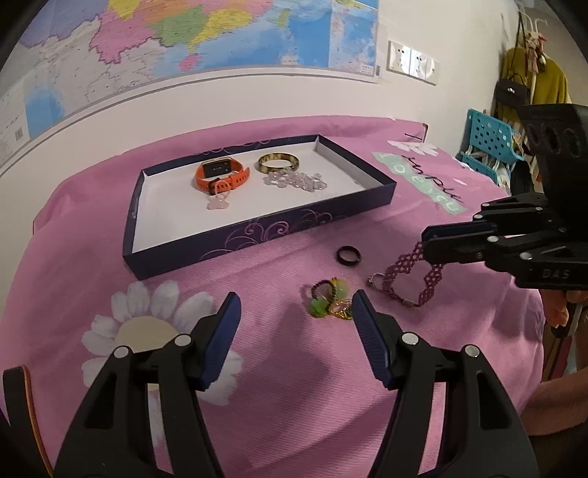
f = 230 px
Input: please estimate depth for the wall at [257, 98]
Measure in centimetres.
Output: 36.6cm.
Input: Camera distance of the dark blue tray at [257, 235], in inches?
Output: 7.9in.
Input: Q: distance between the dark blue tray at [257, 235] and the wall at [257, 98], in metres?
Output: 0.312m.
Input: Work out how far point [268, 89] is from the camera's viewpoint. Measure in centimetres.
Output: 36.2cm.
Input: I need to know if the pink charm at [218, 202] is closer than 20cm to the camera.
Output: Nope.
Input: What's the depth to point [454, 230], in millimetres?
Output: 127mm.
